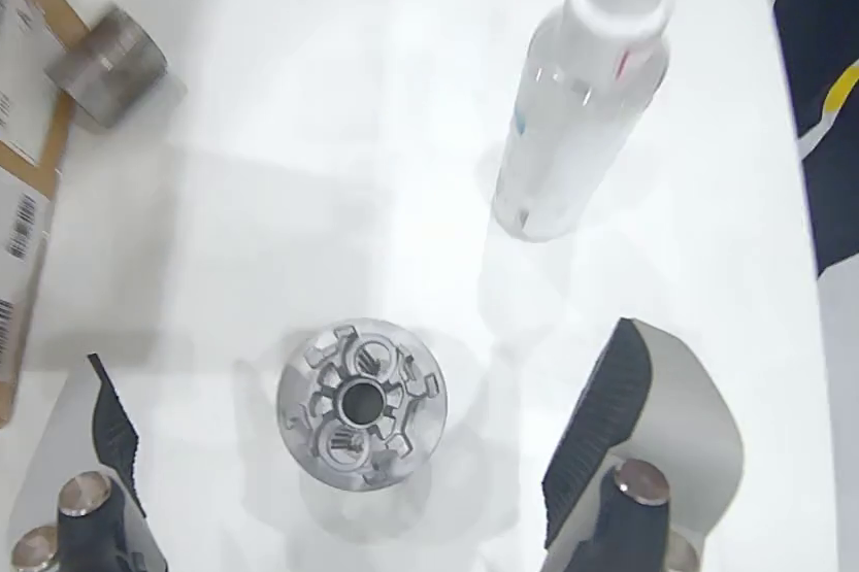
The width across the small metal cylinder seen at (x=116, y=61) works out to 4.9 cm.
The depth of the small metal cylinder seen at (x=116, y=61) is 24.2 cm.
